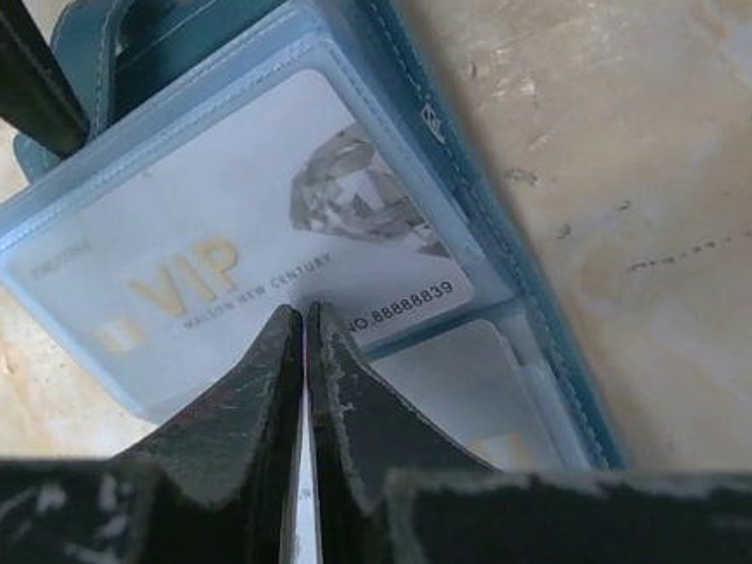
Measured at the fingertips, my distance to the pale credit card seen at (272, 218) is 2.4 cm.
